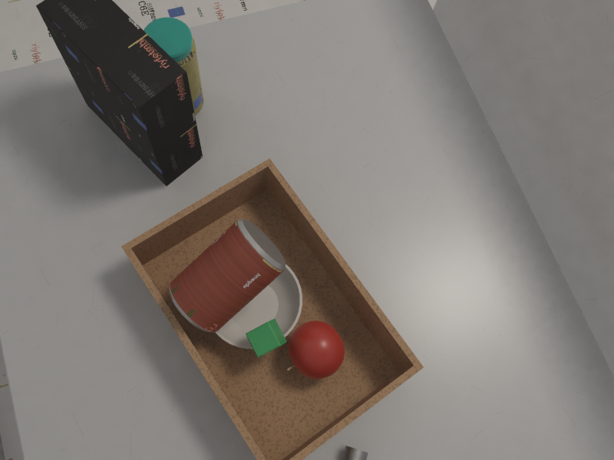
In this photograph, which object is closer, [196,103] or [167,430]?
[167,430]

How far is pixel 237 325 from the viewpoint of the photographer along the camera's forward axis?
71.1 cm

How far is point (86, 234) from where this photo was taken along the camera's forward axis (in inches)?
29.09

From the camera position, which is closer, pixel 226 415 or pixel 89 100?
pixel 226 415

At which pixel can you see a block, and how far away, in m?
(266, 337), 0.643 m

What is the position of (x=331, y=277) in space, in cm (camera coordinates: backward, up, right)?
(-73.9, -6.0, 3.1)

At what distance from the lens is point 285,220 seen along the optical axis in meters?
0.76

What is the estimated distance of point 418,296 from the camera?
0.75m

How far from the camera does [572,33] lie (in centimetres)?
73.2

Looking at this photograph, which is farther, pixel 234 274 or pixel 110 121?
pixel 110 121

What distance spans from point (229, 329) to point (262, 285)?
4.26 inches

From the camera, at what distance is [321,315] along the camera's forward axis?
0.73m

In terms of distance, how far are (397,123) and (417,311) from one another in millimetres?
267

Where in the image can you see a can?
(226, 276)

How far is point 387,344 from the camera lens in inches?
27.18

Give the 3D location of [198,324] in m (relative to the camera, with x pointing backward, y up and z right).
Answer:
(-0.617, -0.099, -0.113)

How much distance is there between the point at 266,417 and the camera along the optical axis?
684mm

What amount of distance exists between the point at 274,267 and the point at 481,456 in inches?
13.34

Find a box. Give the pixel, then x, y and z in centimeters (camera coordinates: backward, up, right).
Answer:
[127, 82], at (-59.0, 14.7, -17.9)

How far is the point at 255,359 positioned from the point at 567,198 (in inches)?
19.41
